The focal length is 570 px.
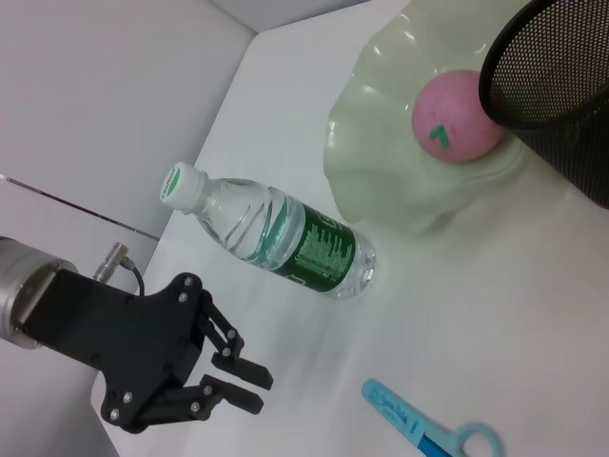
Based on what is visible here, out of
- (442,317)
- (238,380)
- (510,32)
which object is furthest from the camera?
(238,380)

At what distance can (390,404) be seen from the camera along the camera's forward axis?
403 millimetres

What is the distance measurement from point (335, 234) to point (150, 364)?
0.178 m

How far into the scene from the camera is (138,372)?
1.036ft

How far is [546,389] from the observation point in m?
0.325

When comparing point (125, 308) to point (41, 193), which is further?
point (41, 193)

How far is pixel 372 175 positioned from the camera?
473 mm

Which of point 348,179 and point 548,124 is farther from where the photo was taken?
point 348,179

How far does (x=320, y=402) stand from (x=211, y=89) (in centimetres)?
57.1

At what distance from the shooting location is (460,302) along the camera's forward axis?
39.3 centimetres

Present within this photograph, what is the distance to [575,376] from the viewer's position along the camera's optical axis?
0.315 m

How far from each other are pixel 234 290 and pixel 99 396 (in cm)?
31.4

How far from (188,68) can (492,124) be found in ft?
1.895

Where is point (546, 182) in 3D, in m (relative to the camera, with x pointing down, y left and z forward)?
(-0.031, -0.153, 0.376)

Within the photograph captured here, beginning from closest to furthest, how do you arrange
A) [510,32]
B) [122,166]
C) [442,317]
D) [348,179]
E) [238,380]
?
[510,32] → [442,317] → [348,179] → [238,380] → [122,166]

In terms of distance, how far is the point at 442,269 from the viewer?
41.5cm

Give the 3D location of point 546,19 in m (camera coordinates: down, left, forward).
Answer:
(-0.110, -0.124, 0.305)

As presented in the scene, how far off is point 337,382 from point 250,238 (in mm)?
137

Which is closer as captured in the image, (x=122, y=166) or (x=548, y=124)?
(x=548, y=124)

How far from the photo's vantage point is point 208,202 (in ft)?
1.315

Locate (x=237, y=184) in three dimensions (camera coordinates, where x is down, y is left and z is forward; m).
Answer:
(-0.033, 0.052, 0.411)

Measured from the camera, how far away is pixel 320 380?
47.0cm

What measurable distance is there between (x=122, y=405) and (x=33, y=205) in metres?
0.583
